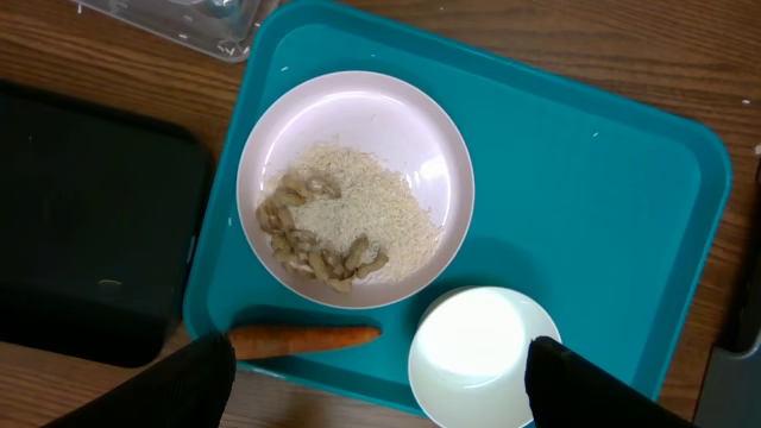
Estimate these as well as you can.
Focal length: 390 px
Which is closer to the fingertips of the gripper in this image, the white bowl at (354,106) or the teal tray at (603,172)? the white bowl
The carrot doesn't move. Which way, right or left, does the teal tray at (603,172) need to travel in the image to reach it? left
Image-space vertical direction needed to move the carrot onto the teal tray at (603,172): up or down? up
